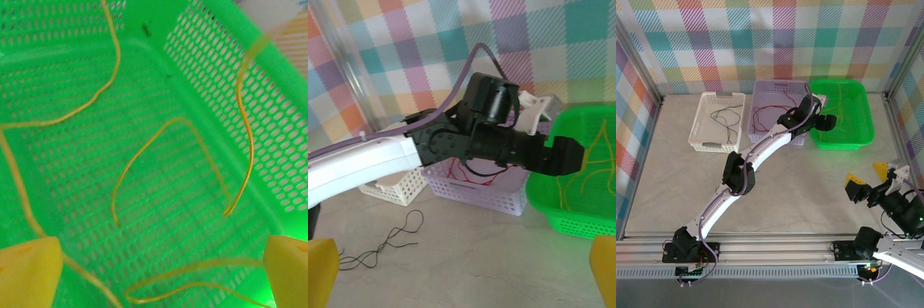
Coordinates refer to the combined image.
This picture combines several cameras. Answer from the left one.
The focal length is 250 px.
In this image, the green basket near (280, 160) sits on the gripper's right.
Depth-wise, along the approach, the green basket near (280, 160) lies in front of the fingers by 6 inches.
